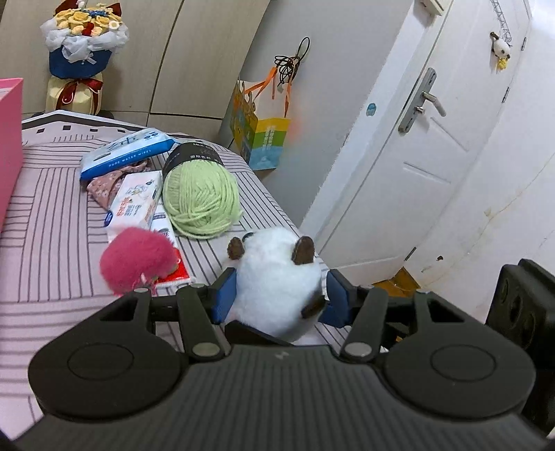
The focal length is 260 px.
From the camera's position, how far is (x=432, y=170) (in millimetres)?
903

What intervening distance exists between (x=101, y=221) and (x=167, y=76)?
2.761ft

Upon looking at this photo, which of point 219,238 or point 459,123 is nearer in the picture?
point 219,238

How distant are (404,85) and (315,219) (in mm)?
468

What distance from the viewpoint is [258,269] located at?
0.148 m

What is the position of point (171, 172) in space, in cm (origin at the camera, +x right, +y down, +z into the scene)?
(-10.9, -4.1, 24.3)

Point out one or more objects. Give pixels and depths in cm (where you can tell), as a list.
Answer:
- door [416,139]: 73.2 cm
- green yarn ball [201,201]: 23.4 cm
- pink box [9,146]
- floral cloth [114,180]: 23.6 cm
- pink fluffy ball [137,260]: 16.8 cm

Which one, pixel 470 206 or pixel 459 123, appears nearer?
pixel 459 123

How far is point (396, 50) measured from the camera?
0.491 m

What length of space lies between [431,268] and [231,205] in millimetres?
1471

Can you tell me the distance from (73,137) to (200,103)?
76.8 cm

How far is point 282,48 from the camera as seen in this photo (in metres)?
0.813

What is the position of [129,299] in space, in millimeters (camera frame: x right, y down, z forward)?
(-59, 34, 85)

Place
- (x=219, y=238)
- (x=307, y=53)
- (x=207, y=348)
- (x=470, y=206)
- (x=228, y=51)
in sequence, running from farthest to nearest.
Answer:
(x=470, y=206), (x=228, y=51), (x=307, y=53), (x=219, y=238), (x=207, y=348)

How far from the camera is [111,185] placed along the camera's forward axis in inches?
9.09

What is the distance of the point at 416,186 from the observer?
91.9cm

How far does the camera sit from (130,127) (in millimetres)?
424

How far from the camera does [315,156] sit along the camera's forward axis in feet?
2.302
